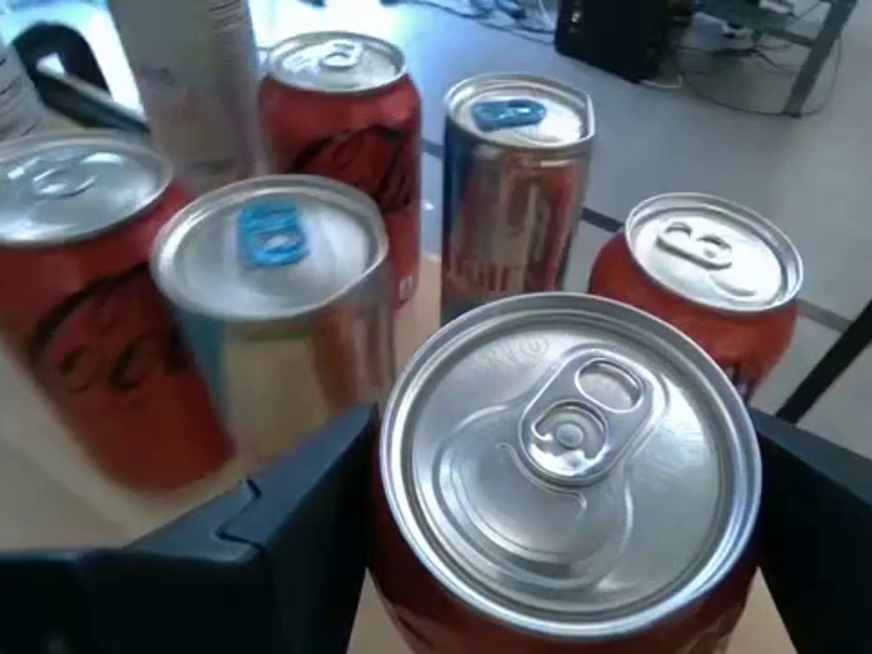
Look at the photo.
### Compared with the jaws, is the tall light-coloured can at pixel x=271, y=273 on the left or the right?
left

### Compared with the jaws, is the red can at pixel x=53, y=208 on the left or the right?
left

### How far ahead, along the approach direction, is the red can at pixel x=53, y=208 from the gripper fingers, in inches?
I'd say 2.3 inches.

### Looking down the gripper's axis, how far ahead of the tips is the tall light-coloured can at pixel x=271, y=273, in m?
Around 0.032 metres to go.

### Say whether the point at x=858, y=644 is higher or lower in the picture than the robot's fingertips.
The point at x=858, y=644 is lower in the picture.

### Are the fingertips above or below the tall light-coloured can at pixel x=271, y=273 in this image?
In the image, the fingertips are below the tall light-coloured can at pixel x=271, y=273.

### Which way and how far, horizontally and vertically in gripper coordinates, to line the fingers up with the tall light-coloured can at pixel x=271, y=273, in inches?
Shift 2.5 inches to the left and 0.8 inches up.

